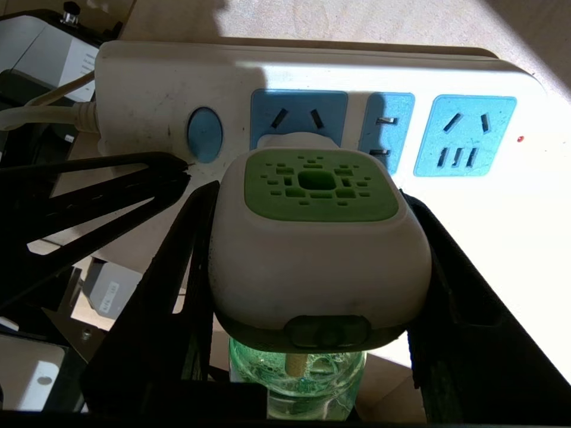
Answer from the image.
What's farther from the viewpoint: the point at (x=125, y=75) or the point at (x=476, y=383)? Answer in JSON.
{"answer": "point at (x=125, y=75)"}

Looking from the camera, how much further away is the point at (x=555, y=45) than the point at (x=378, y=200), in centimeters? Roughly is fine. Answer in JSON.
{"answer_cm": 9}

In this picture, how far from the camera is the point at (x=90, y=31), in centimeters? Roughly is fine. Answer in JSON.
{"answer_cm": 62}

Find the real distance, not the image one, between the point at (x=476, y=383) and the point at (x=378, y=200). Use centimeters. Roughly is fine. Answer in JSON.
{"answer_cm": 4}

